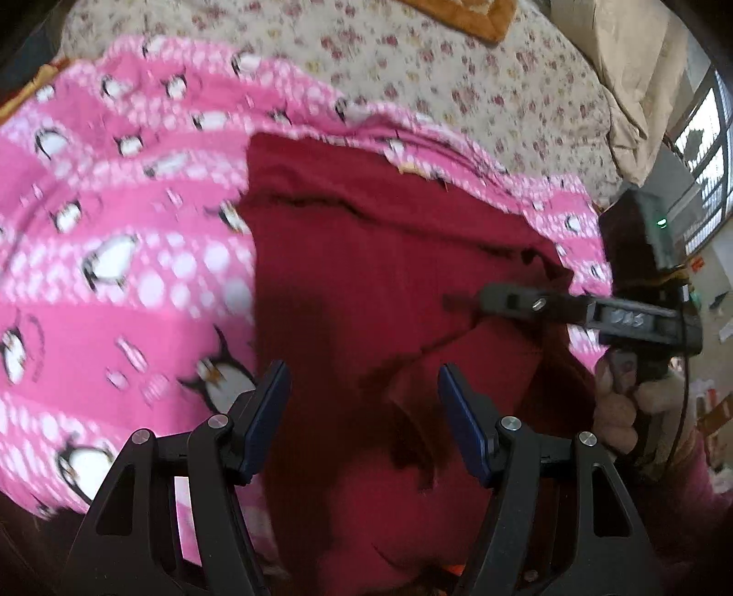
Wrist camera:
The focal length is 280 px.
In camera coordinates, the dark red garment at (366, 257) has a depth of 0.22 m.
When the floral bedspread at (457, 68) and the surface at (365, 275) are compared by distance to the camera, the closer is the surface at (365, 275).
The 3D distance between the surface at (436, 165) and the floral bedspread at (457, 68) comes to 0.23 m.
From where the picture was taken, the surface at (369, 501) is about 0.14 m away.
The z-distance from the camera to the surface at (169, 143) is 0.25 m.
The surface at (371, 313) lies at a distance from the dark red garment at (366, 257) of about 0.05 m.
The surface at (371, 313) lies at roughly 0.19 m from the camera.
